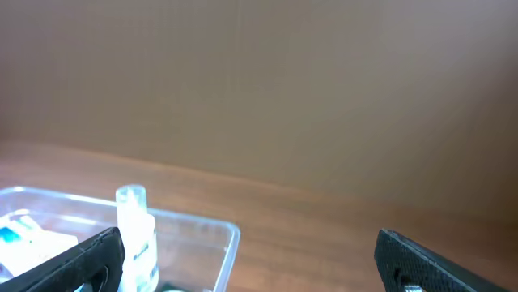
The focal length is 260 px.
Counting only the direction the gripper points, the bottle is ahead of the jaw tips by 14.7cm.
Relative to my fingers, the bottle is on my left.
